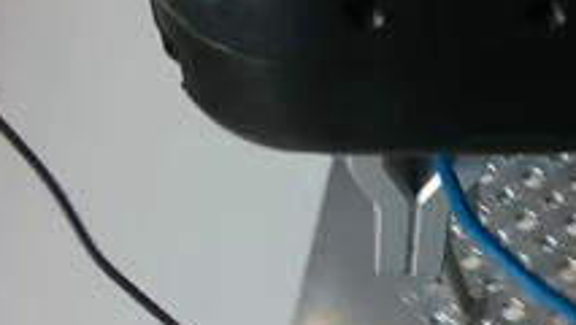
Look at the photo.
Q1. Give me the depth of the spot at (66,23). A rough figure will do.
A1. 1241 millimetres.

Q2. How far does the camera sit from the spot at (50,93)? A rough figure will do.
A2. 1207 millimetres.

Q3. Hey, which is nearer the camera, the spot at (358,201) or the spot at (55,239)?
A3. The spot at (358,201).

